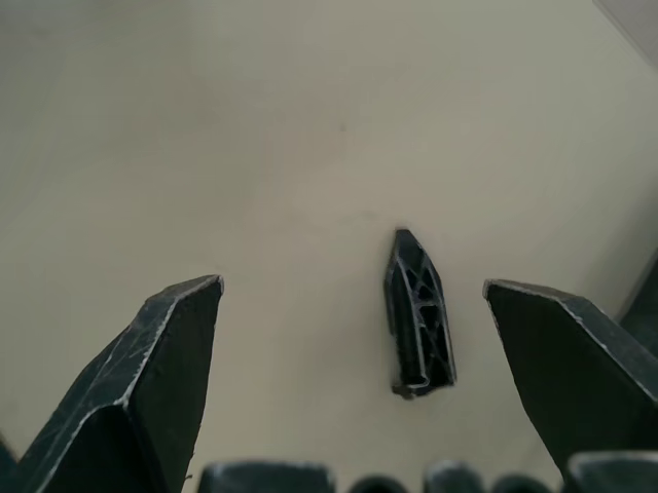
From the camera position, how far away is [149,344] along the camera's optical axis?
6.4 cm

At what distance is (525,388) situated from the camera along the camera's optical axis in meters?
0.09

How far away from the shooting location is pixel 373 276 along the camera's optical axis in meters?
0.18

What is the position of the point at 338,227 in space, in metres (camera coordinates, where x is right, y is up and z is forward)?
(0.004, 0.008, 0.183)

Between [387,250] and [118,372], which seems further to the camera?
[387,250]

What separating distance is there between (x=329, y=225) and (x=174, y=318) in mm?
116

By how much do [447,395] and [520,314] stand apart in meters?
0.10

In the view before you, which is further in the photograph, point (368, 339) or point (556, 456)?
point (368, 339)

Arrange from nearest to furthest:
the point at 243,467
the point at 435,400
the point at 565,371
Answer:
the point at 243,467 → the point at 565,371 → the point at 435,400

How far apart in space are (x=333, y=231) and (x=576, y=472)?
0.14 m

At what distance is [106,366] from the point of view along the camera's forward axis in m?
0.06

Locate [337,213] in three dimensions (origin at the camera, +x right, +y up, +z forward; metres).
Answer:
(0.003, 0.015, 0.184)

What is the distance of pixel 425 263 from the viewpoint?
180 millimetres

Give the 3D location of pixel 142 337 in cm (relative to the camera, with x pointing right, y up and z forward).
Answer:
(-3.1, -1.5, 6.6)

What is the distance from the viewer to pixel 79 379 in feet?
0.20

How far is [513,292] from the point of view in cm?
9.2

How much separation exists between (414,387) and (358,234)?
7.0cm

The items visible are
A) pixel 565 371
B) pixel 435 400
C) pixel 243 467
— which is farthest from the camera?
pixel 435 400

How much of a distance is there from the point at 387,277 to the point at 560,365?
107 mm

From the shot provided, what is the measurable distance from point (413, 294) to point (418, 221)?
3.7 cm

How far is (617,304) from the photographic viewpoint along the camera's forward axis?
0.20m

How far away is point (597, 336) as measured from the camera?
2.60 inches

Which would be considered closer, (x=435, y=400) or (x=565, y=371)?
(x=565, y=371)
